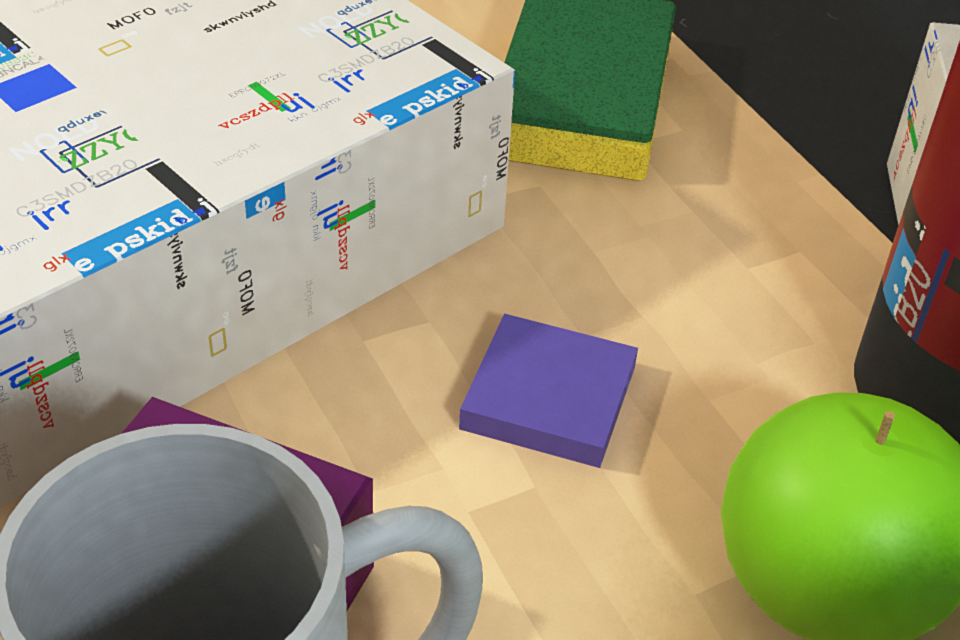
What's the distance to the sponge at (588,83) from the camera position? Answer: About 54.4 cm
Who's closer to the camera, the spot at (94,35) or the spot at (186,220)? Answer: The spot at (186,220)
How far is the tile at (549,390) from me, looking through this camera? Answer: About 44.5 cm
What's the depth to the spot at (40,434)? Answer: About 40.8 cm
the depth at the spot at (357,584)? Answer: About 39.3 cm
